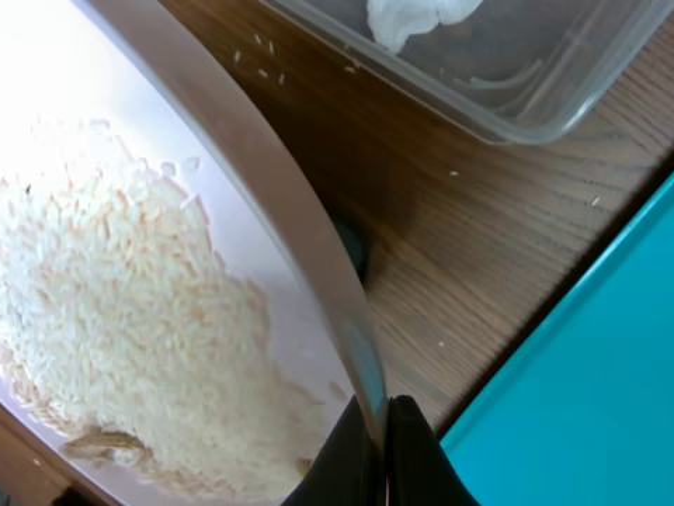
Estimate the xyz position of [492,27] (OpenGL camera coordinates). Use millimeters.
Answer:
(84, 122, -239)

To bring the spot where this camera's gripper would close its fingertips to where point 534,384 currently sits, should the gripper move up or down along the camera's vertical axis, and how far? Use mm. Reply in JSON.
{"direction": "down", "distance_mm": 50}

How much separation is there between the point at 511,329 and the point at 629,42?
174 millimetres

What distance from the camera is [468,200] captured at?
0.27 m

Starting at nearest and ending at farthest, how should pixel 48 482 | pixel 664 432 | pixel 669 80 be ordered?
pixel 669 80 < pixel 664 432 < pixel 48 482

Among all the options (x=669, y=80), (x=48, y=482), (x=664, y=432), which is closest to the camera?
(x=669, y=80)

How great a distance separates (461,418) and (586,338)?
0.10 m

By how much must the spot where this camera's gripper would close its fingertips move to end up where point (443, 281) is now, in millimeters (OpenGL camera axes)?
(59, 16, -191)

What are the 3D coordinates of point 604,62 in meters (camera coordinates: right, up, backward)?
(0.143, 0.102, -0.230)

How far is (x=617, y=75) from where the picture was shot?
0.754 feet

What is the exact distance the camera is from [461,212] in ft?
0.89

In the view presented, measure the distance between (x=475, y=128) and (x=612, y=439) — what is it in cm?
21.5

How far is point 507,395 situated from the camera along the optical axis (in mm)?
288

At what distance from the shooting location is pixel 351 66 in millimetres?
272

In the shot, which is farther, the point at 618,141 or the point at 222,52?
the point at 222,52

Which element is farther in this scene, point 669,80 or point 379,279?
point 379,279

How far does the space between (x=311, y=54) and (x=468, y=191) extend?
12.6 centimetres

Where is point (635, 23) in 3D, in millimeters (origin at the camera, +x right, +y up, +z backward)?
(155, 120, -221)

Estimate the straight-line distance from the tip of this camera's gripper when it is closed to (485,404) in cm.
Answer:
22.8

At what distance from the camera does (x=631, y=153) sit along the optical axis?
23.6 cm

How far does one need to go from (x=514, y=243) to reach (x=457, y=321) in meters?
0.06

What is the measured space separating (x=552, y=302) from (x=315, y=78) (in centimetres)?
20.0

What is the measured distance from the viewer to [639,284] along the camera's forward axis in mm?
249

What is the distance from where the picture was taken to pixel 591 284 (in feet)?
0.84

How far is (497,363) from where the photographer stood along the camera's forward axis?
28.7cm

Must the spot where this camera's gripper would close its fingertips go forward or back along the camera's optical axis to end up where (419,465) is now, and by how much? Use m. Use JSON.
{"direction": "back", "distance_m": 0.032}
